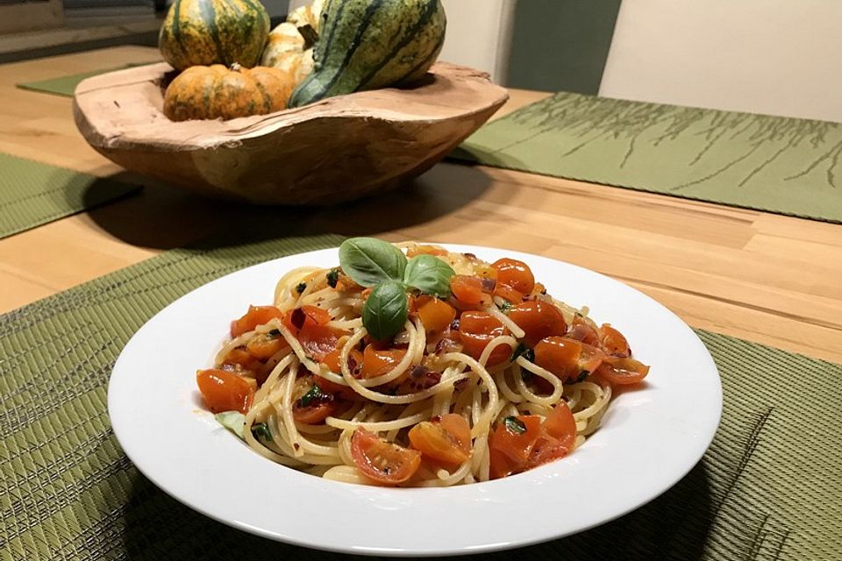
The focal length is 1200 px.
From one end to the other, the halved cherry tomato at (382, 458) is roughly 3.0 centimeters.
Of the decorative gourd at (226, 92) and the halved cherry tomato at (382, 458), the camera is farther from the decorative gourd.
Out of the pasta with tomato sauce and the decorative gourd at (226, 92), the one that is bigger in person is the pasta with tomato sauce.
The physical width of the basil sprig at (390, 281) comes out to 5.4 centimeters.
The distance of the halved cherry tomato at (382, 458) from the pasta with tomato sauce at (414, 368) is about 4.8 centimeters.
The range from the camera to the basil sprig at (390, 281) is 56.6 centimeters.
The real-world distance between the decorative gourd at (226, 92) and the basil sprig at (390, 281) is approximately 34.6 centimeters.
